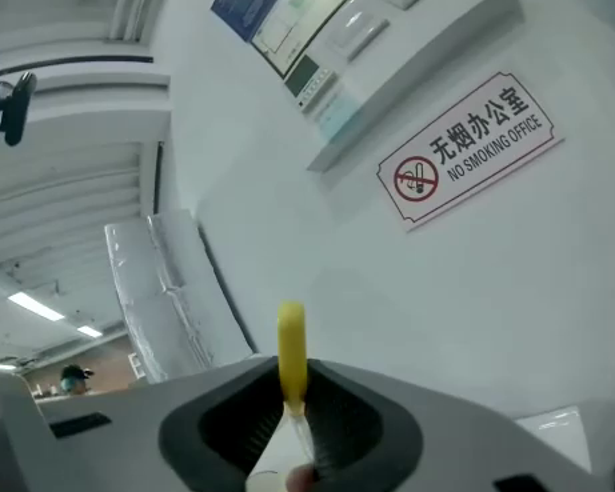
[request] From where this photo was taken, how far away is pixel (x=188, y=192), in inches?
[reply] 34.8 in from the camera.
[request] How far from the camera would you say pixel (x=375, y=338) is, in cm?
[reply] Looks like 35.5 cm.
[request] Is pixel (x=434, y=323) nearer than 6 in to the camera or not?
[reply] nope
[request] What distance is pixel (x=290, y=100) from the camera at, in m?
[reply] Approximately 0.334 m.
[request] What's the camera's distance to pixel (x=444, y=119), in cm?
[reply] Depth: 22.5 cm.
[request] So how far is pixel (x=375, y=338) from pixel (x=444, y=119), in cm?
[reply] Around 37.9 cm.
